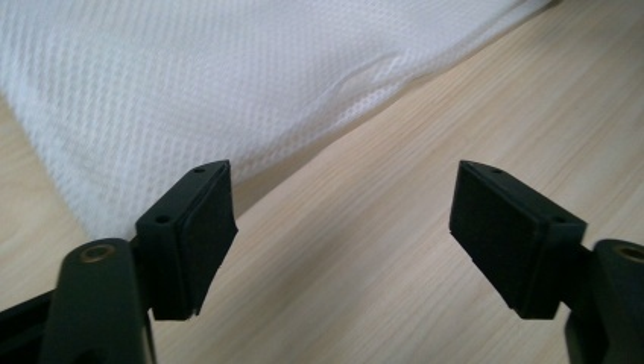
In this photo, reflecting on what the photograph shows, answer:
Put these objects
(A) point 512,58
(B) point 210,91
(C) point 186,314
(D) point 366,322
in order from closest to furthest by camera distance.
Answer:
(C) point 186,314 → (D) point 366,322 → (B) point 210,91 → (A) point 512,58

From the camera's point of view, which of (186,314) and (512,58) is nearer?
(186,314)

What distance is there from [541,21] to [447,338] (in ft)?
0.655

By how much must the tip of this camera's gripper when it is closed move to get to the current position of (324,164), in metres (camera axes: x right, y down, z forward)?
(-0.009, -0.011, 0.057)

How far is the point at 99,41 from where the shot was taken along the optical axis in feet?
0.575

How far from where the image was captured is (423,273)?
0.522 ft

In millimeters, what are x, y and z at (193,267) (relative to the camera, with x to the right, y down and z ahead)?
(-29, 19, 73)

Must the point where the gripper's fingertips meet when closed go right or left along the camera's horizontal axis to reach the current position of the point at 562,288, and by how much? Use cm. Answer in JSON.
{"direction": "right", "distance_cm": 4.4}

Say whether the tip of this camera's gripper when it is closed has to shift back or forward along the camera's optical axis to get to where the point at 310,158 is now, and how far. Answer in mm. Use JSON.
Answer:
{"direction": "forward", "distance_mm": 58}

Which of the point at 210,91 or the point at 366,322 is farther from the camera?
the point at 210,91

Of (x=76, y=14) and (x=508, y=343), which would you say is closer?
(x=508, y=343)

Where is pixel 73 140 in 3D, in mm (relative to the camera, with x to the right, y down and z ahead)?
(-122, -21, 160)

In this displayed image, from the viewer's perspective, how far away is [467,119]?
183mm

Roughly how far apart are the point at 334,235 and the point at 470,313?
0.243ft

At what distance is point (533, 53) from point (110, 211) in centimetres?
25.1

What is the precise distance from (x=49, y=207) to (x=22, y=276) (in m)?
0.031

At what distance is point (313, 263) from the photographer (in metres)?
0.156

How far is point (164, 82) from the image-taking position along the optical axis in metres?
0.173

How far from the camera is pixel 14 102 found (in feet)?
0.533

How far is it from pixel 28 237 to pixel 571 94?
29.5 cm

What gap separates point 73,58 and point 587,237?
0.285 meters

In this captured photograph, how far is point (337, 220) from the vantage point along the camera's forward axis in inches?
6.38

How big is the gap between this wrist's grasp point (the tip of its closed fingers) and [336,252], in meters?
0.056

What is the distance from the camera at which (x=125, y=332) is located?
4.9 cm

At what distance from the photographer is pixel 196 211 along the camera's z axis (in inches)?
2.97

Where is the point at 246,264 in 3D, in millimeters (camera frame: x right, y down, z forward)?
(-35, 38, 153)

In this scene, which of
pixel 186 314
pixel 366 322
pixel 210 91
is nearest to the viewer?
pixel 186 314
